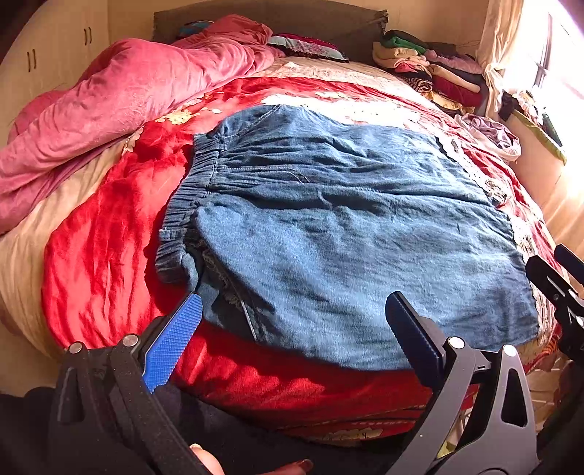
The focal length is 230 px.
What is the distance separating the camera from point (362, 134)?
31.1 centimetres

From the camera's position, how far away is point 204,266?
0.509 ft

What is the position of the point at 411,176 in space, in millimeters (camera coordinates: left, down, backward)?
(-145, -69, -239)

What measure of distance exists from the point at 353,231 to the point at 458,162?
33.7 centimetres

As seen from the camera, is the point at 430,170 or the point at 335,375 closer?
the point at 335,375

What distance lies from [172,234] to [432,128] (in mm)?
574

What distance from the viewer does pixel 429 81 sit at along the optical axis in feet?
3.761

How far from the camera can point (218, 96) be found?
45.1 cm

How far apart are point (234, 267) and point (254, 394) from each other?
0.329ft

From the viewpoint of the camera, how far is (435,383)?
0.054m

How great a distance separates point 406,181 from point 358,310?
6.43 inches

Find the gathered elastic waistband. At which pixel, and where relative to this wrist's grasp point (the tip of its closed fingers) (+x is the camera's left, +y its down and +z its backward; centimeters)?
(186, 205), offset (9.2, -5.9, -5.2)

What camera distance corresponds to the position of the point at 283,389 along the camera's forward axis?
0.446 ft

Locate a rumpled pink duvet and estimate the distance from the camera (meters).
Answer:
(120, 106), 0.264 meters

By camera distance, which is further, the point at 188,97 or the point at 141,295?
the point at 188,97

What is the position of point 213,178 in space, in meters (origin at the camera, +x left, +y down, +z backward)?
(0.077, -0.054, -0.209)

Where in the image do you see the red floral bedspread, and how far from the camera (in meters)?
[106, 234], 0.177 meters

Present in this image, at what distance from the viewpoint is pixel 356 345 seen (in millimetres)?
137

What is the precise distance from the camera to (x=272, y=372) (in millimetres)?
141

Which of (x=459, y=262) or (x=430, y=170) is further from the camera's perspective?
(x=430, y=170)
